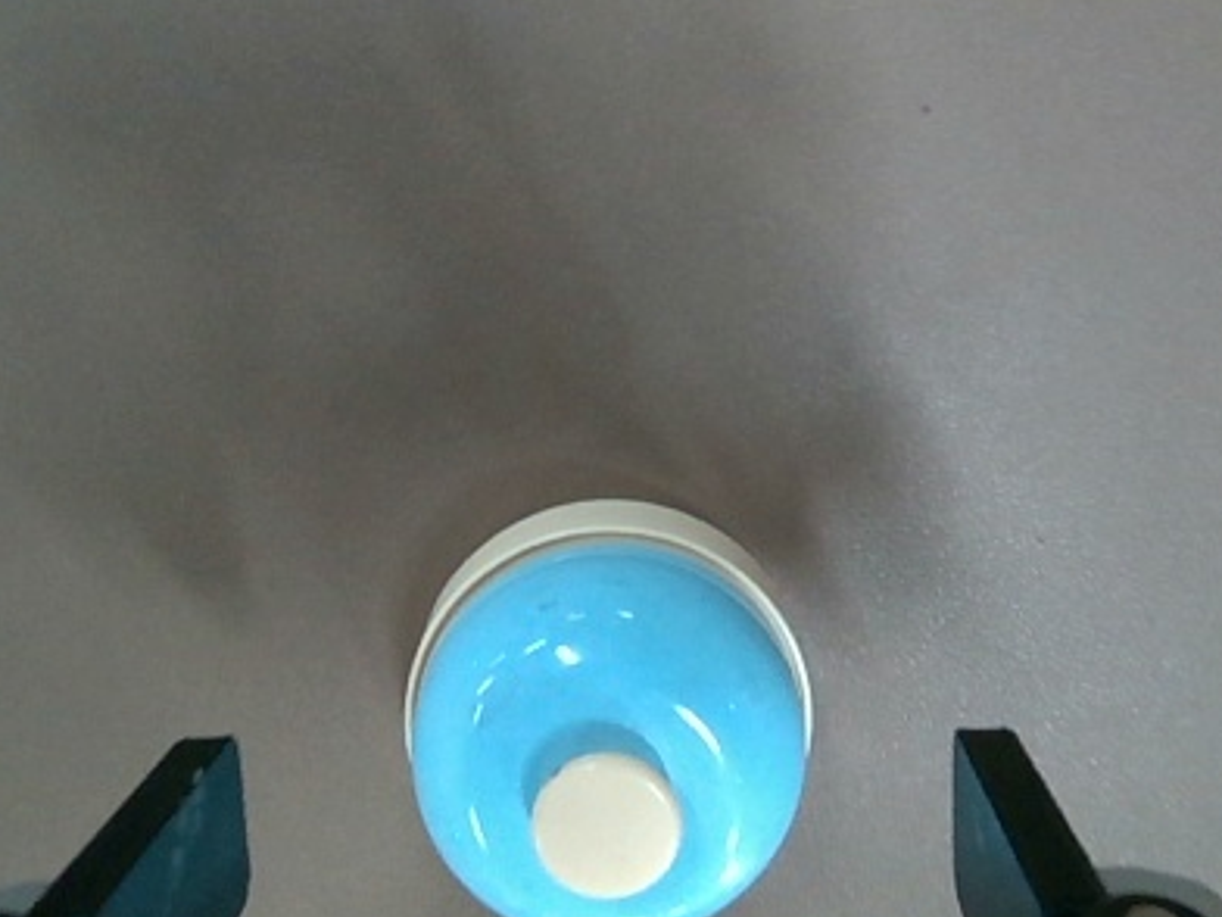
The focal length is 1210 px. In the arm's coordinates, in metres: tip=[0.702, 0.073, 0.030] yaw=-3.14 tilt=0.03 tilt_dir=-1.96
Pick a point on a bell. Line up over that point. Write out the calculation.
Bell: pixel (609, 722)
Where the gripper would land: (598, 753)
Offset right in the picture ≈ 0.001 m
Offset up in the picture ≈ 0.006 m
Picture right, in the arm's axes = (cos(yaw), sin(yaw)) = (cos(-3.14), sin(-3.14)) = (-1.000, -0.002)
Picture up, in the arm's axes = (-sin(yaw), cos(yaw)) = (0.002, -1.000)
Move = offset right · picture right + offset up · picture up = 0.001 · (-1.000, -0.002) + 0.006 · (0.002, -1.000) = (-0.001, -0.006) m
New position = tip + move = (0.702, 0.073) + (-0.001, -0.006) = (0.701, 0.067) m
Distance to move = √((-0.001)² + (-0.006)²) = 0.006 m
Lined up before moving (within 0.02 m)? 0.006 < 0.02, so yes
